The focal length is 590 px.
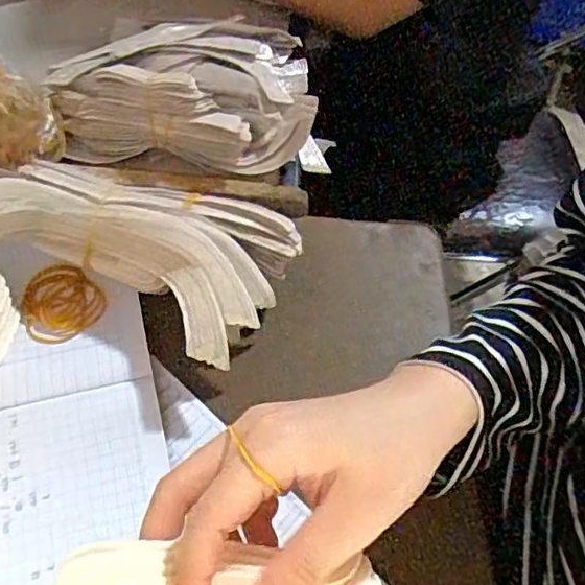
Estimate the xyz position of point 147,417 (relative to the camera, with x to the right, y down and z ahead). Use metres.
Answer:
(-0.095, 0.081, 0.387)

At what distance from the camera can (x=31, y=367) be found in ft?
1.294

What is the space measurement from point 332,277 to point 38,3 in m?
0.483

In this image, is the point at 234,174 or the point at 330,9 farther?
the point at 330,9

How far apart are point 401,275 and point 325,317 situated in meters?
0.072

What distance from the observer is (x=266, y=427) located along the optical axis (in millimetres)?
253

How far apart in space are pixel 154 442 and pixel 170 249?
4.96 inches

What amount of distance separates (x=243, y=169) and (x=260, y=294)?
0.459 ft

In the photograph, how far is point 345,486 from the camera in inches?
9.69

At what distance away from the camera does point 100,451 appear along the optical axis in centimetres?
37.5

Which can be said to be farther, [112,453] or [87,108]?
[87,108]

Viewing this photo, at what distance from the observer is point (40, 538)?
0.345 m

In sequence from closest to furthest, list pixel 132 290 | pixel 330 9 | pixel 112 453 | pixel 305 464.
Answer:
pixel 305 464
pixel 112 453
pixel 132 290
pixel 330 9

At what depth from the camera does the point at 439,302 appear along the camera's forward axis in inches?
18.47

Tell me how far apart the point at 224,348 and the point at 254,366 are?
0.054 meters

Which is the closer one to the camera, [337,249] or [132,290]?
[132,290]

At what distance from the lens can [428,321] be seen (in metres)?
0.464

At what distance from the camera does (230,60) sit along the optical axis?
21.05 inches

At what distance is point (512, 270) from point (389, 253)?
0.559 meters

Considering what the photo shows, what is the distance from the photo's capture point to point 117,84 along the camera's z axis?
1.552ft

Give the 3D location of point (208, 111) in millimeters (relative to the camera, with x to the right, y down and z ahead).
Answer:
(-70, -151, 480)

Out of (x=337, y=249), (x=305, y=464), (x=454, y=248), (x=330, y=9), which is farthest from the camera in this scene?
(x=454, y=248)

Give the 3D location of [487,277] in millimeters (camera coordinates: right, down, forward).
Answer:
(308, -27, 985)
